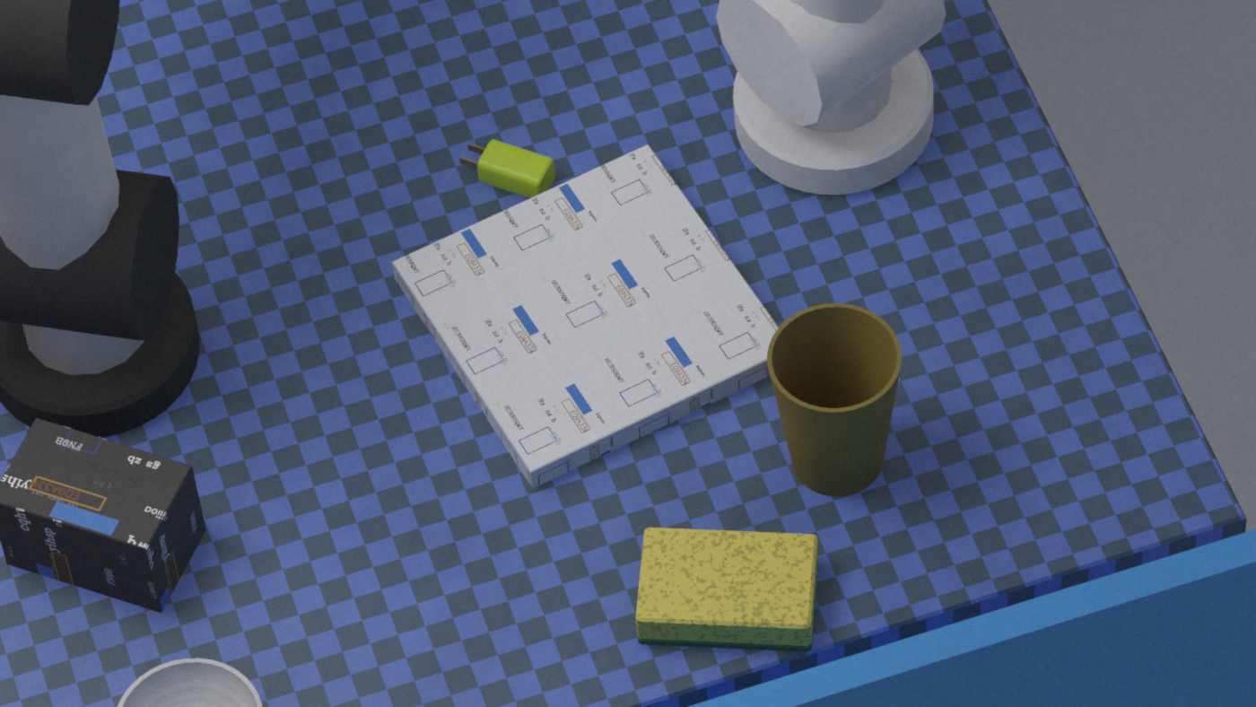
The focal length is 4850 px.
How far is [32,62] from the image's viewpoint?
2.88m

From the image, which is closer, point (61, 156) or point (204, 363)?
point (61, 156)

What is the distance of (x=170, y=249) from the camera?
3160 millimetres

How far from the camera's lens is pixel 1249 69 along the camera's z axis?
4345 millimetres

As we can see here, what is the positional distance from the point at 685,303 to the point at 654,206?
0.08 meters

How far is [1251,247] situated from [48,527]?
148.4cm

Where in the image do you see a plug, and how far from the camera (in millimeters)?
[512, 168], 3276 millimeters

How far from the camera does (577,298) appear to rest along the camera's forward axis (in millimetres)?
3213

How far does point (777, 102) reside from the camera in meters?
3.23

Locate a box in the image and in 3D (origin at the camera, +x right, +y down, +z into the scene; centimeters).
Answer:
(589,315), at (-2.5, -2.5, 320.4)

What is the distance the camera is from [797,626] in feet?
9.98

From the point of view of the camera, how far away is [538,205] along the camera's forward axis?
3.26 meters

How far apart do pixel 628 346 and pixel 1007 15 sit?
1.29m

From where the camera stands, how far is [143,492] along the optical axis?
307.2cm

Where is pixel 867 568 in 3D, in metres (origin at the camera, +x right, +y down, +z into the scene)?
(0.153, 0.137, 3.098)

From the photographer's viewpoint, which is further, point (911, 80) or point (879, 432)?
point (911, 80)

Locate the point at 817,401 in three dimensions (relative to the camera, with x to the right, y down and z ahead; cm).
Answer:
(12.3, 3.1, 314.4)

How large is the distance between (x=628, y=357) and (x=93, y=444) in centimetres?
35.6
